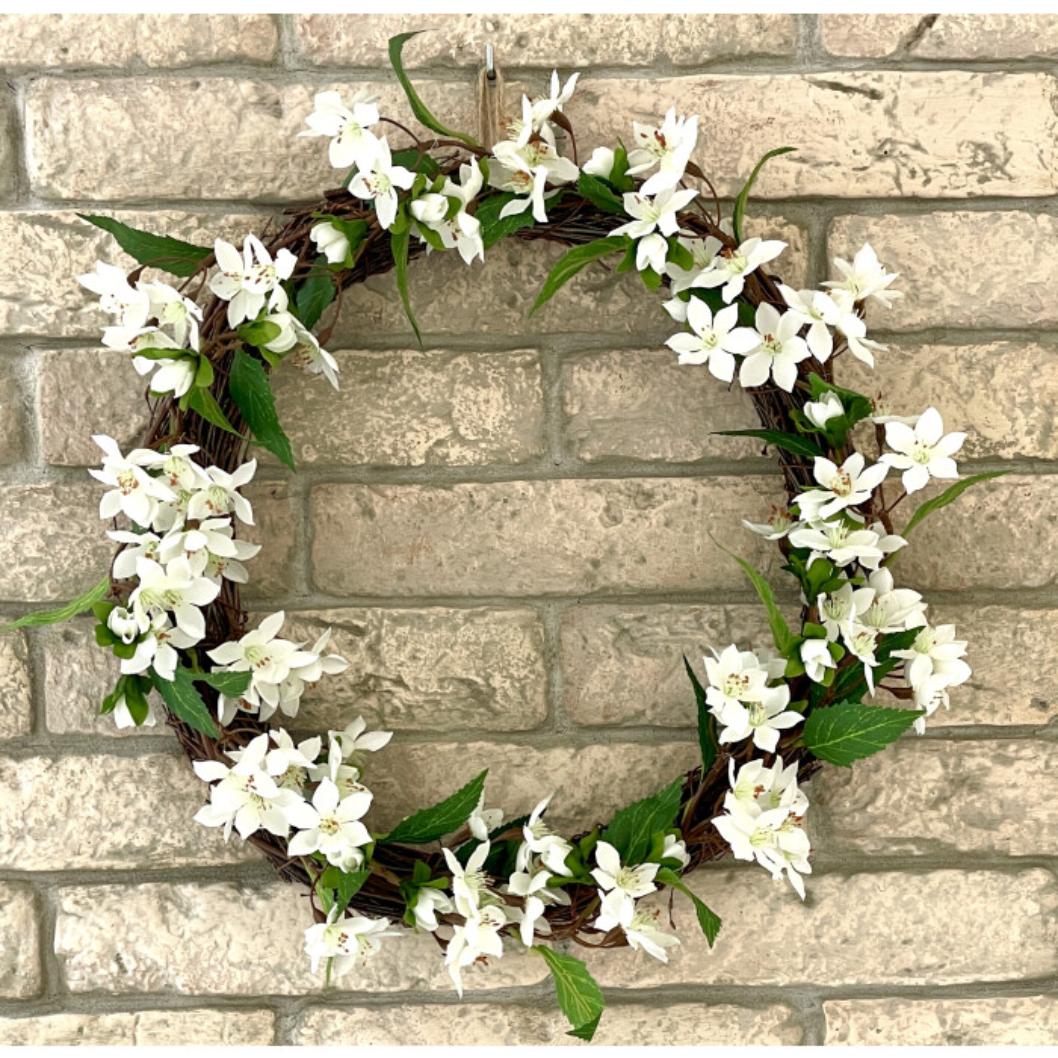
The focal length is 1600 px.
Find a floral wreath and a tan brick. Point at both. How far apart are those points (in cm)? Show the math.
Floral wreath: pixel (266, 668), depth: about 68.2 cm
Tan brick: pixel (543, 1027), depth: about 74.1 cm
Gap in the image plane: about 20.9 cm
Depth gap = 74.1 - 68.2 = 5.9 cm
Straight-line distance = sqrt(gap in the image plane^2 + depth gap^2) = sqrt(20.9^2 + 5.9^2) = 21.7 cm
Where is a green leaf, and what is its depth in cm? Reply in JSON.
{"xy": [153, 247], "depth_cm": 68.1}
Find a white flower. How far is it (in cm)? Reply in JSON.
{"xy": [738, 265], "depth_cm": 67.9}
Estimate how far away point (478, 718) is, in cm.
73.2
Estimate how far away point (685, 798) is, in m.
0.71
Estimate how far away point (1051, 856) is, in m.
0.74
